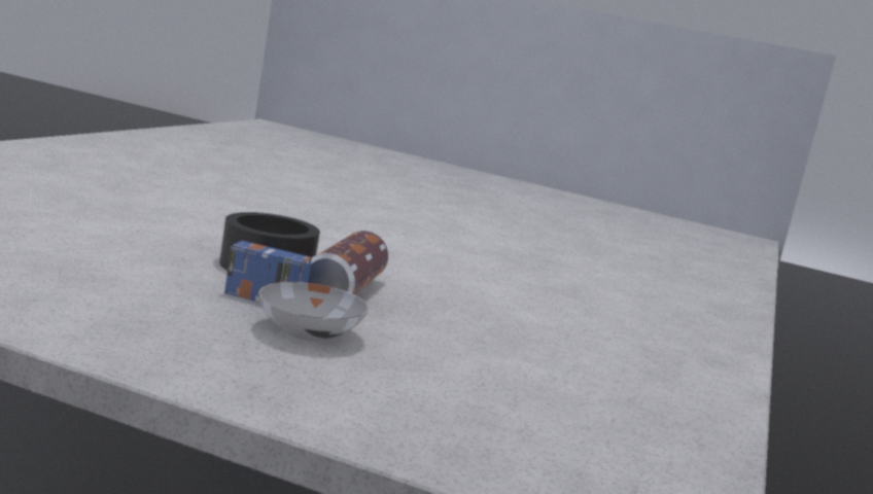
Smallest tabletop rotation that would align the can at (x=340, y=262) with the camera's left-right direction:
77°
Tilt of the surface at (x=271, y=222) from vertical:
0°
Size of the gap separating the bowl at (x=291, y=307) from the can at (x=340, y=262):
30 mm
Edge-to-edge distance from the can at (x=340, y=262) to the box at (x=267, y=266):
8 mm
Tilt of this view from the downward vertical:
77°
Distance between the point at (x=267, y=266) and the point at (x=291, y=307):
51 mm
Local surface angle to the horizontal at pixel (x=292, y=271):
90°
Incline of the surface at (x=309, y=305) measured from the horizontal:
44°
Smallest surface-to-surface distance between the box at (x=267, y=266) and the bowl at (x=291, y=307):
7 mm
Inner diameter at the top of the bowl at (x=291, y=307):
94 mm
